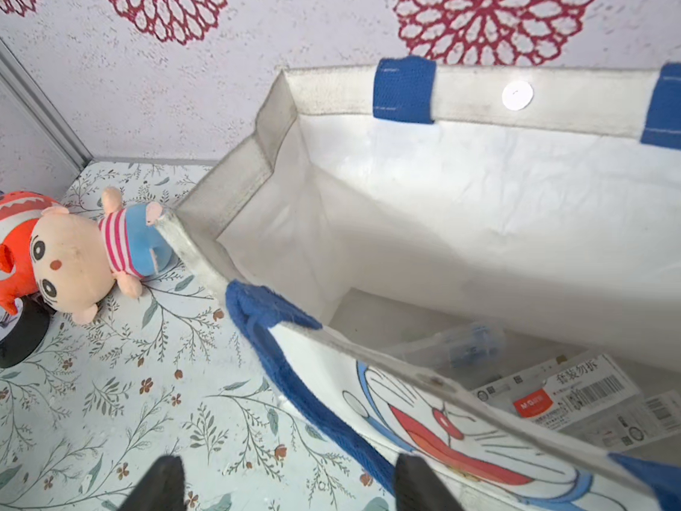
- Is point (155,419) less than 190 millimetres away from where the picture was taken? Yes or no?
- No.
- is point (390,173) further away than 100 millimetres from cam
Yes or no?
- Yes.
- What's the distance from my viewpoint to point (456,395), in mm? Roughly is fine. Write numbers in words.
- One hundred thirty-eight millimetres.
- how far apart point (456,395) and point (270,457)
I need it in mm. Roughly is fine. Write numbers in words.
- Two hundred seventy-two millimetres.
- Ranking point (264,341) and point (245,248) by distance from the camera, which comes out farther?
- Point (245,248).
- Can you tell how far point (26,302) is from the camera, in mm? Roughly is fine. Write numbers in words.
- Four hundred eighty-three millimetres.
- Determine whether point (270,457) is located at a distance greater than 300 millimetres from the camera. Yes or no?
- Yes.
